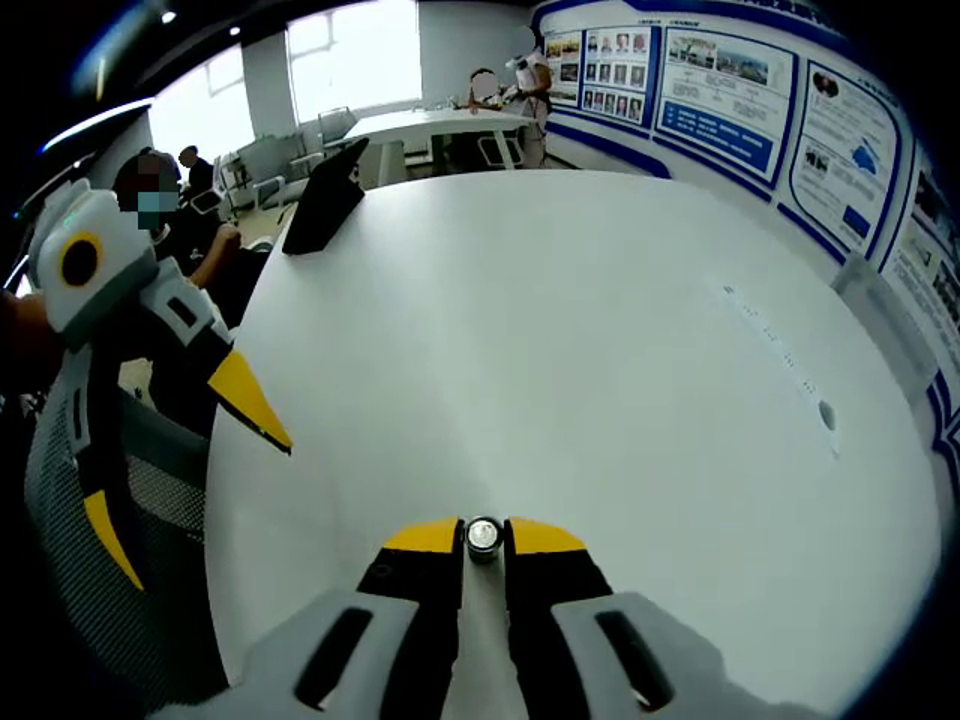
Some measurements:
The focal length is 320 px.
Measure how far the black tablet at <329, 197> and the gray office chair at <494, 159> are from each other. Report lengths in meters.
1.933 meters
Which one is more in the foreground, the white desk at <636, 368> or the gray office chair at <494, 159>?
the white desk
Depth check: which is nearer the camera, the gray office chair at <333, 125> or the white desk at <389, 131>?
the white desk
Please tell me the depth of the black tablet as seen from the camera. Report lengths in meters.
0.392 meters
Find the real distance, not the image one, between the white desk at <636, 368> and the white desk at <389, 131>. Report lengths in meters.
1.874 meters
